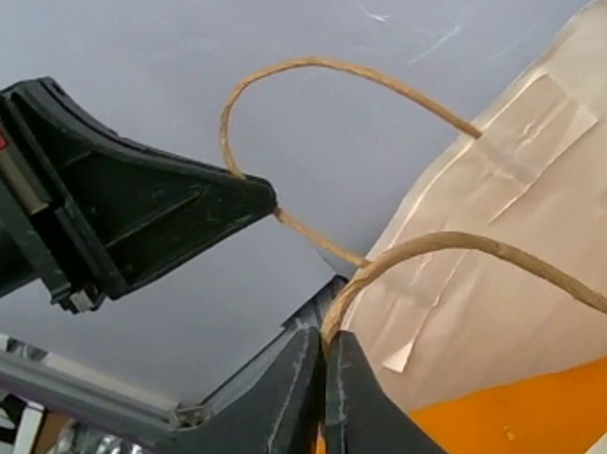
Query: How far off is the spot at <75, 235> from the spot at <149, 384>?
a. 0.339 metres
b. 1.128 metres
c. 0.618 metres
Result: c
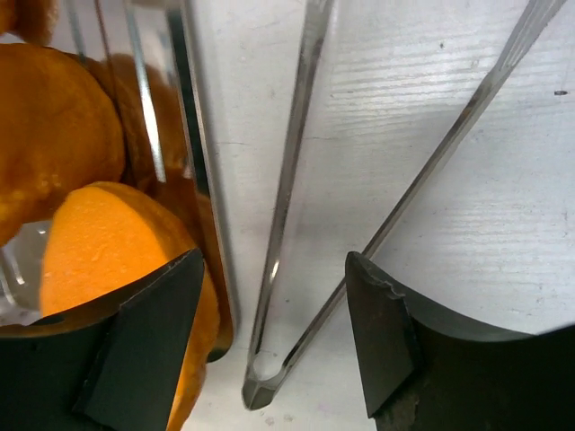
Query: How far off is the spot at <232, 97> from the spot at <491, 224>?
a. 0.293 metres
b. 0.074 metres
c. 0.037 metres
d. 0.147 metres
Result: d
